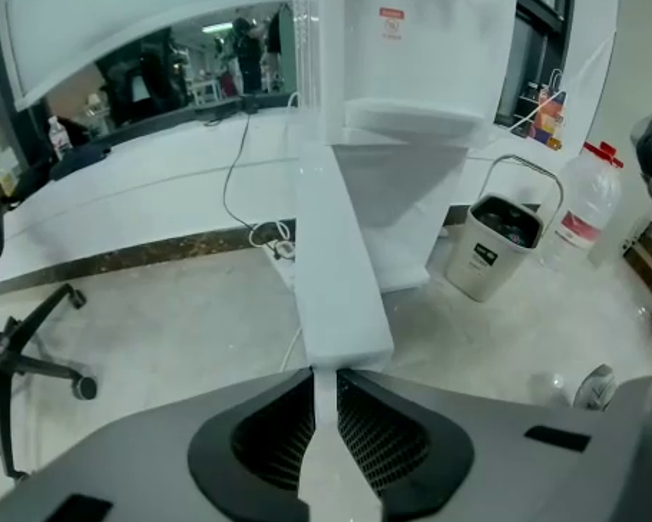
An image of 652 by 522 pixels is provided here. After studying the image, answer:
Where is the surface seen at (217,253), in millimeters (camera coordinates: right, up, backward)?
(-371, 27, -691)

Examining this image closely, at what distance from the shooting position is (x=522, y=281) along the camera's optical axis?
1.977ft

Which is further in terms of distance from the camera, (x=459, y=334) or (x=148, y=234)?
(x=148, y=234)

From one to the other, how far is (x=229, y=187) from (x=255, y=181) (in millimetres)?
75

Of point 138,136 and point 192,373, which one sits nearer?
point 192,373

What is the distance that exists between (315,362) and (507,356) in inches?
24.03

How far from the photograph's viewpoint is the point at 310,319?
4.58 inches

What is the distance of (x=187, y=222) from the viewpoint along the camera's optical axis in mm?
594

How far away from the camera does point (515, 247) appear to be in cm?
39.8

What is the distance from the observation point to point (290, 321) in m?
0.52

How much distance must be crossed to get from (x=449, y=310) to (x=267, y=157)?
25.21 inches

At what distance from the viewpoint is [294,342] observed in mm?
486

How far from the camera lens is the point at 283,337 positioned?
494 millimetres

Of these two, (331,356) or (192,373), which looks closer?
(331,356)

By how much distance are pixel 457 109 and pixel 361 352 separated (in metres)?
0.38

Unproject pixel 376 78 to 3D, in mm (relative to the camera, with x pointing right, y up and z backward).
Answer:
(67, 244, -235)

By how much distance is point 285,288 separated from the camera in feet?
1.94

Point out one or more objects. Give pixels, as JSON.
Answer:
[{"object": "white water dispenser", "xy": [419, 22]}, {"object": "long white slab", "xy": [333, 251]}]
